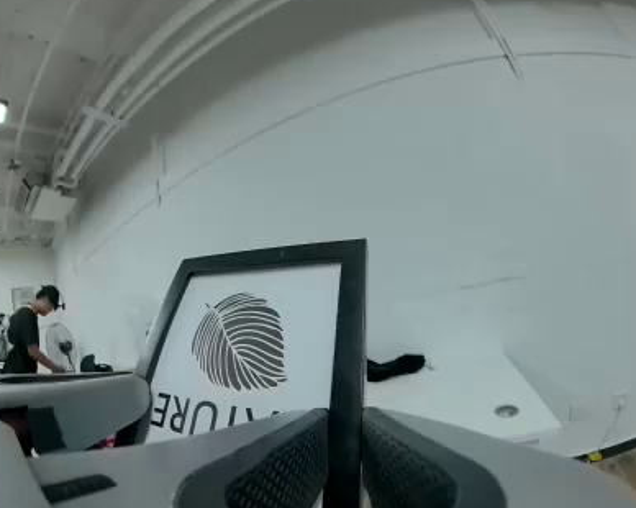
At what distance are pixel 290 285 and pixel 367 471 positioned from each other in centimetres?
10.5

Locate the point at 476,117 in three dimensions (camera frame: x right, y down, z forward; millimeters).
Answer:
(746, -695, 1009)

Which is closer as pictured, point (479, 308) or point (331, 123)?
point (479, 308)

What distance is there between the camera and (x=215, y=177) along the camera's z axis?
1671mm

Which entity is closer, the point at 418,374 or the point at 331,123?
the point at 418,374

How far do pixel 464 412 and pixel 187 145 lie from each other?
2.369 metres

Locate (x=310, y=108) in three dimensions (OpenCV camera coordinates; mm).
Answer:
(-56, -860, 1392)

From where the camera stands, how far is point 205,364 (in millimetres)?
133

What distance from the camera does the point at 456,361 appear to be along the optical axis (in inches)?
35.69

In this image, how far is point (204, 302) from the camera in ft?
0.510

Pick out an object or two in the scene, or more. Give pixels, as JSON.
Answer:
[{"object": "person", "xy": [30, 338]}]

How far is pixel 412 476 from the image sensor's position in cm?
5.7

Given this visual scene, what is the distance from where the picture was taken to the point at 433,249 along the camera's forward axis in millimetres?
1056

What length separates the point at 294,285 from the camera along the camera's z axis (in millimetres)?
145

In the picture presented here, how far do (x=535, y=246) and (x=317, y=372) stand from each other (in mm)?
1213

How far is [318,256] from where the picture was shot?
0.150 m

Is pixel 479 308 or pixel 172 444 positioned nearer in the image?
pixel 172 444

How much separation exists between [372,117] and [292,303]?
1.359 meters
